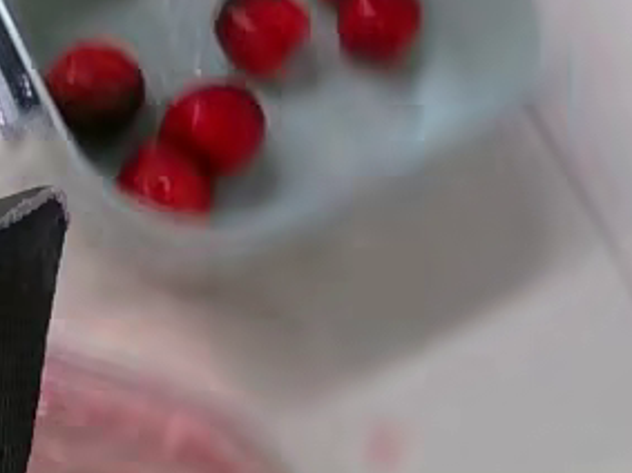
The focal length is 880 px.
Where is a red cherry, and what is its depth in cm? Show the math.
Position in the image: (215, 123)
Opposite edges: (179, 97), (257, 149)
Size in pixels = sqrt((257 - 179)^2 + (149 - 97)^2) = 94 px
Actual size: about 2.8 cm
Distance = focal length * actual size / size in pixels = 880 * 2.8 / 94 = 26.2 cm
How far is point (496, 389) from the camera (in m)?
0.259
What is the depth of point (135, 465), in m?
0.229
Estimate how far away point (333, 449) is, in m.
0.242
